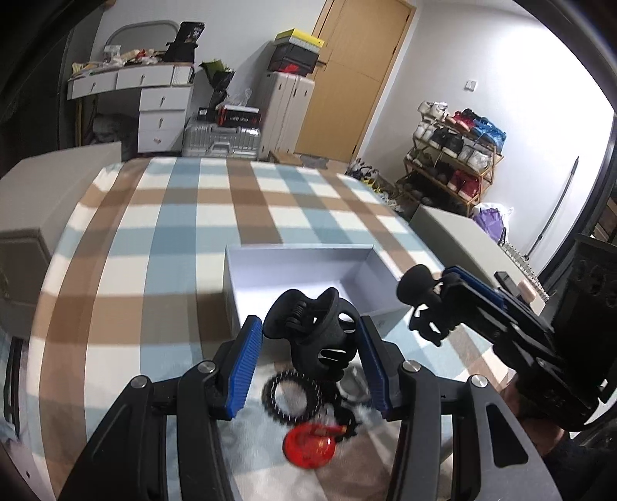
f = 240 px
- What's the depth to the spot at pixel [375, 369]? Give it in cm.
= 8.0
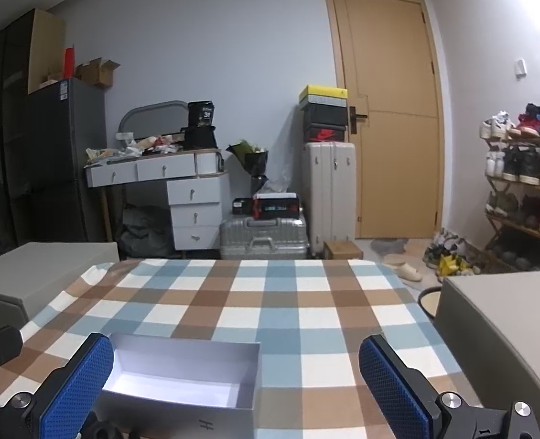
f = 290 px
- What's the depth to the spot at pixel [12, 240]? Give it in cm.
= 189.5
